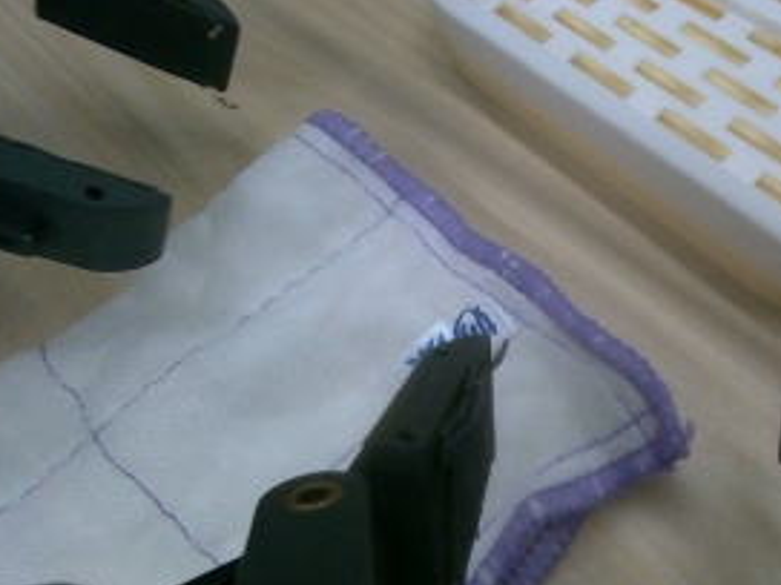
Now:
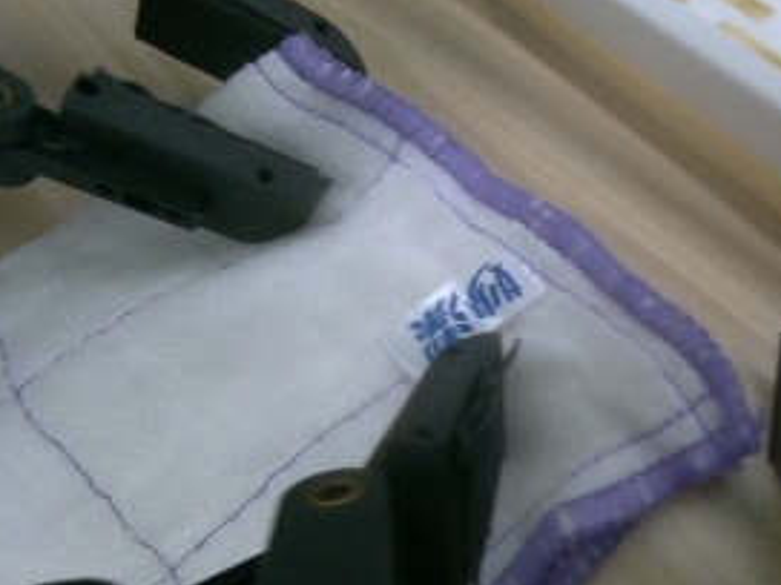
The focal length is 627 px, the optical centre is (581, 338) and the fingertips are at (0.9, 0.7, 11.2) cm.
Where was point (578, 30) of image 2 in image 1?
[546, 118]
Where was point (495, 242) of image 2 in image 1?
[474, 287]
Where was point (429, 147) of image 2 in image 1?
[421, 205]
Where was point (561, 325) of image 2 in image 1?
[530, 355]
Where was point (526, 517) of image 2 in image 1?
[504, 515]
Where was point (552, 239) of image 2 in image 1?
[520, 285]
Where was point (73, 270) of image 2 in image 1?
[127, 332]
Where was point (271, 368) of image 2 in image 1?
[294, 400]
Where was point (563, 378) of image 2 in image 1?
[534, 395]
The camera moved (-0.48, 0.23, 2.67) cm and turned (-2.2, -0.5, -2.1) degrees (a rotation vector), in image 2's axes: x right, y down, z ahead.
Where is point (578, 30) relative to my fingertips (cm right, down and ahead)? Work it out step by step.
Match in image 1: (546, 118)
Lens distortion: small
Corrected for the turn = (546, 118) rotated by (2.2, 0.5, 2.1) degrees = (560, 90)
Shift in y = 90 - 30 = 60 px
Pixels from centre = 90 - 338 = -248 px
Depth = (focal length * move down - pixels from centre * move ahead) / shift = (627 * 0.23 - (-248) * 2.67) / 60 = (144.21 - (-662.16)) / 60 = 806.37 / 60 = 13.4 cm
Right of the camera = (x - centre x) * depth / focal length = (578 - 581) * 13.4 / 627 = -0.1 cm
Down from the camera = (y - centre y) * depth / focal length = (30 - 338) * 13.4 / 627 = -6.6 cm
Offset = (right, down, depth) - fingertips = (-0.1, -6.6, 13.4) - (0.9, 0.7, 11.2) = (-1.0, -7.3, 2.2) cm
Would the fingertips close on that exact spot? no
